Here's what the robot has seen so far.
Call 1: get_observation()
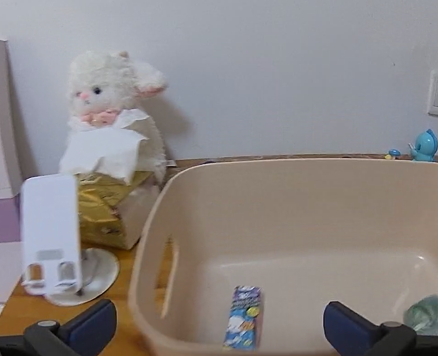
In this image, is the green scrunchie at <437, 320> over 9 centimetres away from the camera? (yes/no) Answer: Yes.
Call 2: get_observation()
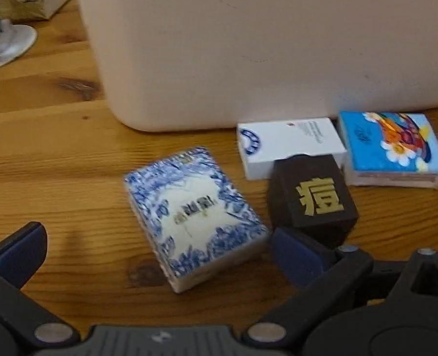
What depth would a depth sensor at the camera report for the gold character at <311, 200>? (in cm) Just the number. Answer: 16.0
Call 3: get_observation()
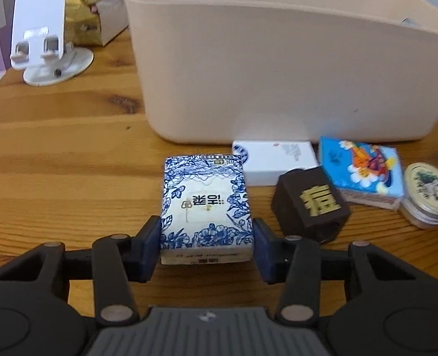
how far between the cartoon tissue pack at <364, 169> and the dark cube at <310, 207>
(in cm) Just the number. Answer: 6.5
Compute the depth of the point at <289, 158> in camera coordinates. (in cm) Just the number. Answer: 21.7
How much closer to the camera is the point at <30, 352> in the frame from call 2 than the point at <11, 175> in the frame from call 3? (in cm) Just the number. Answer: 15.8
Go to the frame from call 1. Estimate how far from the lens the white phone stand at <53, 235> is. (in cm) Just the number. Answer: 30.3
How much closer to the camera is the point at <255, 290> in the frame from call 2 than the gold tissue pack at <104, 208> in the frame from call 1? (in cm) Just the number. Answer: 21.7
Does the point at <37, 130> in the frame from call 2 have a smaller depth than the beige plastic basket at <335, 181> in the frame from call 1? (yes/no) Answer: Yes.
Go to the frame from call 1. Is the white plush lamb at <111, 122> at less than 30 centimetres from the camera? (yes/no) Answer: No.
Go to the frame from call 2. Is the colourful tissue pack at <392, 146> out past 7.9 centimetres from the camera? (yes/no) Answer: Yes.
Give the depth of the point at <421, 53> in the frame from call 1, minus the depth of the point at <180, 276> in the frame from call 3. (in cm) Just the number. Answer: 34.6
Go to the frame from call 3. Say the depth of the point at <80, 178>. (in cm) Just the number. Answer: 21.7
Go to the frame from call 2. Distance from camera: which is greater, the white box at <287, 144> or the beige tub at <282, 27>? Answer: white box
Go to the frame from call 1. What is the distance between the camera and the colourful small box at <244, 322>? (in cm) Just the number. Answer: 26.0
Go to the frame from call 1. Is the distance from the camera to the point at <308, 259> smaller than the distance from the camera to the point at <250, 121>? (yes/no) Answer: Yes.
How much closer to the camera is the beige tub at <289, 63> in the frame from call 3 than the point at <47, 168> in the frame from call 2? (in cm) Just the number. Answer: 3.5
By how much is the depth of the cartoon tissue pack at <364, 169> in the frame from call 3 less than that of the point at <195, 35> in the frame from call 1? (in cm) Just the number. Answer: 32.5
